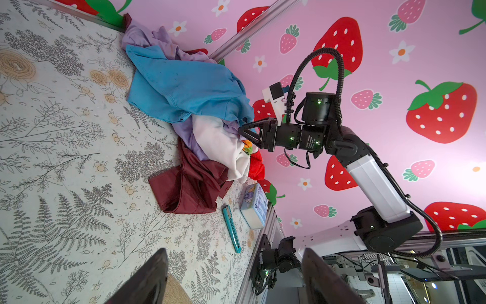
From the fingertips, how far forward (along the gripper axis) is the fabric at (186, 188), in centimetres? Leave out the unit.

26.9

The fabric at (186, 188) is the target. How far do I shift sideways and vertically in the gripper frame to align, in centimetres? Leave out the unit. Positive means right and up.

(-11.7, -15.2)

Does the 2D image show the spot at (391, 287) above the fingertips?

no

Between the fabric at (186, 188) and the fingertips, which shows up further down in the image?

the fingertips

